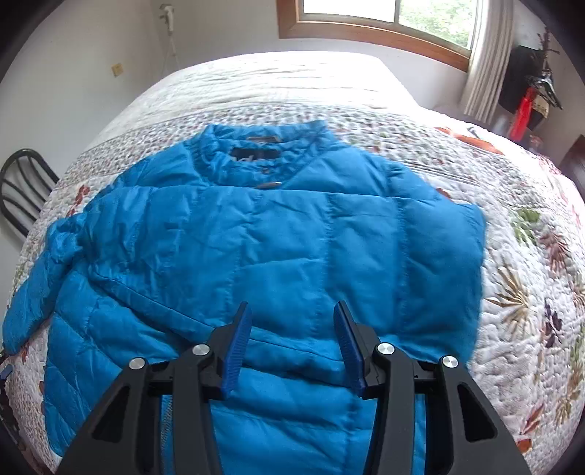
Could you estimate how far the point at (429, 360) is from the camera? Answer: 117 mm
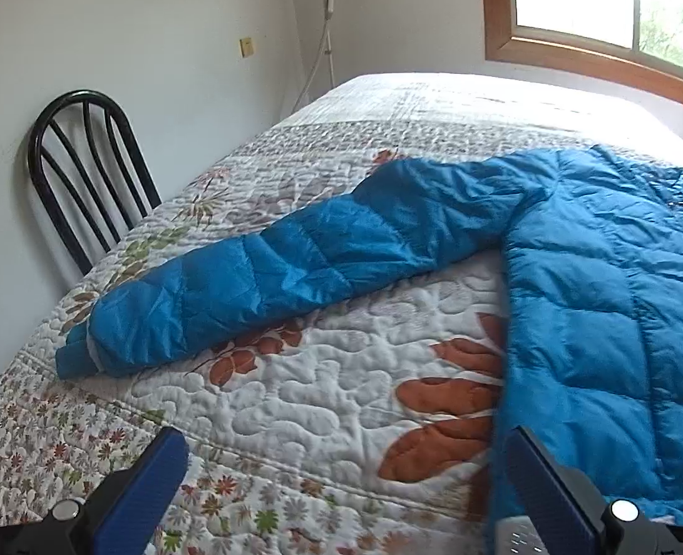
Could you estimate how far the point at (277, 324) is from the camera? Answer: 287 mm
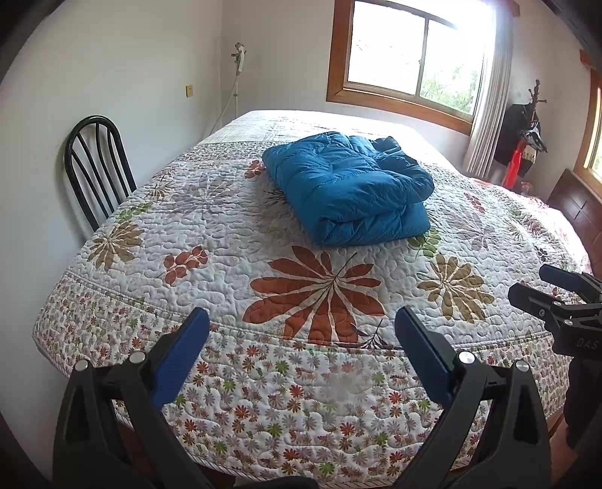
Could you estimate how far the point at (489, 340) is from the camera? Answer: 221 mm
